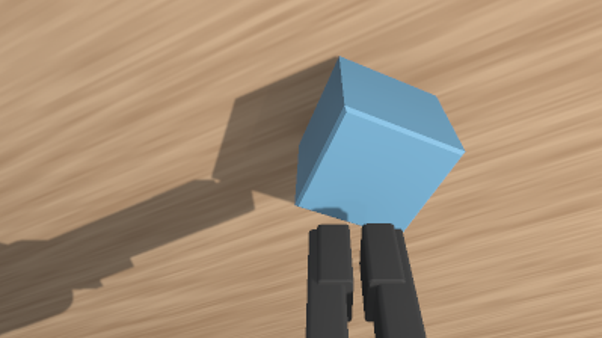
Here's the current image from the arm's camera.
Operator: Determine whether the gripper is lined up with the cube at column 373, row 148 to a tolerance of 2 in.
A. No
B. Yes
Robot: B
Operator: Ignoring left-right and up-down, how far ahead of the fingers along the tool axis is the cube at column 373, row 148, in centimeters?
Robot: 1.6 cm
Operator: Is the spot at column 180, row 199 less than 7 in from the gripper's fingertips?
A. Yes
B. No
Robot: A
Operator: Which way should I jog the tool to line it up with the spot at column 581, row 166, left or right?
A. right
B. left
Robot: A
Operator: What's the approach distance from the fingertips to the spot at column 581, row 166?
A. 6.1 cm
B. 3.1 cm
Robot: A
